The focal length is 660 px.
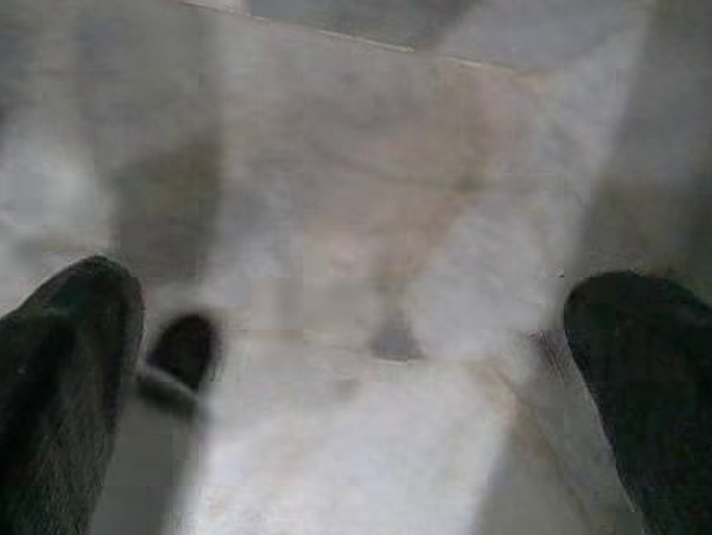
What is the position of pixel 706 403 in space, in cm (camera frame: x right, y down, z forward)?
(3.7, 1.4, 7.4)

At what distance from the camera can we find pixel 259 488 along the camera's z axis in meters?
0.664

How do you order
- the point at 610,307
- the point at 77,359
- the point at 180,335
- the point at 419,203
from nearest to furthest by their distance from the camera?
1. the point at 77,359
2. the point at 610,307
3. the point at 180,335
4. the point at 419,203

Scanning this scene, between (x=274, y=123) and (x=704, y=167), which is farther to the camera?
(x=704, y=167)

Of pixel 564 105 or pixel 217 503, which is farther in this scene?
pixel 564 105

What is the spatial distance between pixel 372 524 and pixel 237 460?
6.07 inches

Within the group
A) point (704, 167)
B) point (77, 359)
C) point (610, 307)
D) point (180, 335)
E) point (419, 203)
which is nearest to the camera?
point (77, 359)

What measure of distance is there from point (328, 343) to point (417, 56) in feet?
1.048

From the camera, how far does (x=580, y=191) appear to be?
0.767 metres

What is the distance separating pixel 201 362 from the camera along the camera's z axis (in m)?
0.619

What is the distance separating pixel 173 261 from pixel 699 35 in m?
0.716

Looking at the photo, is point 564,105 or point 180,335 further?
point 564,105

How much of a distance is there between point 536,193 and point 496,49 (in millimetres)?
165

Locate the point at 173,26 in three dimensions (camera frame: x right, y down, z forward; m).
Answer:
(-0.187, -0.245, 0.658)

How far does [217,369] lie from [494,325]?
29.5 centimetres

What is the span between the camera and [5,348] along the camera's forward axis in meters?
0.068

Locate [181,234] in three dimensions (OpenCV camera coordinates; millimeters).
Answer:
(-175, -33, 652)

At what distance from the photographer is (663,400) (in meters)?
0.082

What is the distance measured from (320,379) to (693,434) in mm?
615

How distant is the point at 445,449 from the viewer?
709mm

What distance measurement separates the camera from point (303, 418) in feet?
2.215

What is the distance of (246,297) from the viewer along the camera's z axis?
0.665 m

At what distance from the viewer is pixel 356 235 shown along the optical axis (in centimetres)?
69.2
